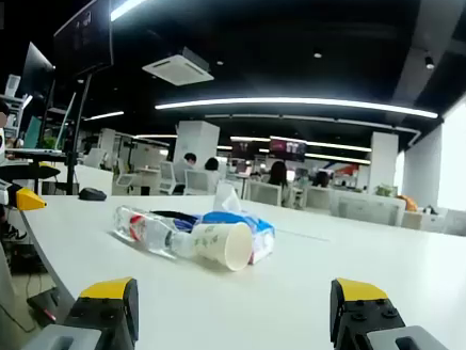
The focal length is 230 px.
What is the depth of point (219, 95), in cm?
457.6
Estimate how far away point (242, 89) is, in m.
4.22
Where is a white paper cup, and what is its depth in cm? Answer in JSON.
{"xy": [220, 242], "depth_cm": 32.6}
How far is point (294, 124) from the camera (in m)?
4.99
